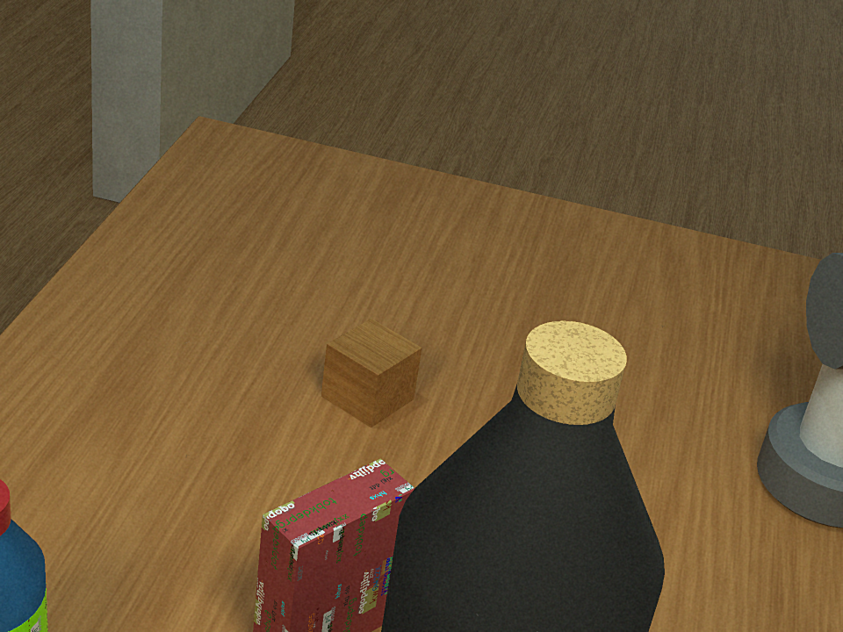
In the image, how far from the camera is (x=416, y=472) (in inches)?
32.56

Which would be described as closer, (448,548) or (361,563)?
(448,548)

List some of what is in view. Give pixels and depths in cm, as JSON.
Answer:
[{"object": "cube", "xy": [371, 372], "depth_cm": 83.6}]

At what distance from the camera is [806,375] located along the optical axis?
37.90 inches

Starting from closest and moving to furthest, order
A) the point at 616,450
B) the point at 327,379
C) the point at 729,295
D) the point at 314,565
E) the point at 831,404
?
1. the point at 616,450
2. the point at 314,565
3. the point at 831,404
4. the point at 327,379
5. the point at 729,295

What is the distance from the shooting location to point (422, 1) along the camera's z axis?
3657 mm

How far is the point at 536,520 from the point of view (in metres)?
0.41

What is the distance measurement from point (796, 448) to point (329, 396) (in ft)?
0.94

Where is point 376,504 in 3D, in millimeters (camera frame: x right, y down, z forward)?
(-22, 90, 663)

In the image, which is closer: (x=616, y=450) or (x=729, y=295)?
(x=616, y=450)

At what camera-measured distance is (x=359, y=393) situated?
0.85m

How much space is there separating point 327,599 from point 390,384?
0.20 meters

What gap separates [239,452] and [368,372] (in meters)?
0.09

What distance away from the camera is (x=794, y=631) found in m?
0.76

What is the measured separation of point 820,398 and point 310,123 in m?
2.28

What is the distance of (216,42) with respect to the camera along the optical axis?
271.5cm

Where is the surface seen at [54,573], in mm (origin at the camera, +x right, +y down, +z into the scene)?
(-192, 135, 725)

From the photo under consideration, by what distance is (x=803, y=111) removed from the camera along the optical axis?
3.38m
